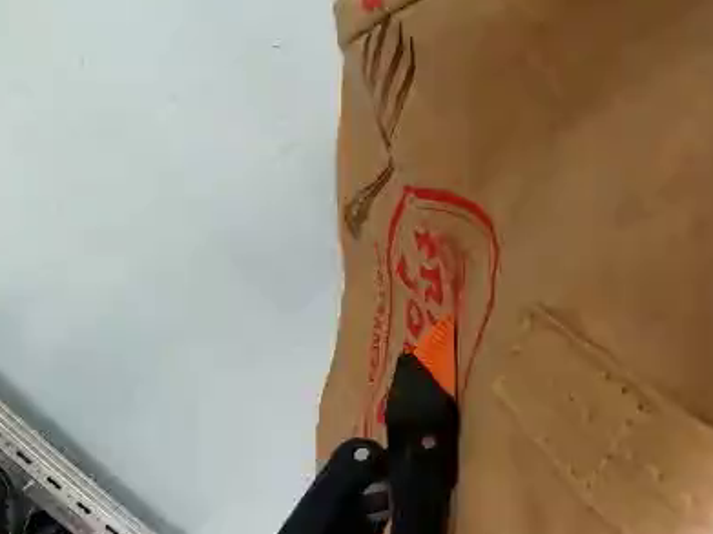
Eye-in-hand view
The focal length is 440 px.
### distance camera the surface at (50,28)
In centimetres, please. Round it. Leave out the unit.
66

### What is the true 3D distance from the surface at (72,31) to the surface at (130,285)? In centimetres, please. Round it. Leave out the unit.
34

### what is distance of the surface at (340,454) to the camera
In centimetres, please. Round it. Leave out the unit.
13

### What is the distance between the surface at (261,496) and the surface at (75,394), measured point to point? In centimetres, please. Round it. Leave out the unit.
32

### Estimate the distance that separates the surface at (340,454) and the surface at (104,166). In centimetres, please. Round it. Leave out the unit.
68

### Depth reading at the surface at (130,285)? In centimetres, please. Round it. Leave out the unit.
72

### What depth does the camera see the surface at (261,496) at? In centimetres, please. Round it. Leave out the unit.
79

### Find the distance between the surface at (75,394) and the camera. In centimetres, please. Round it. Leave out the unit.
74

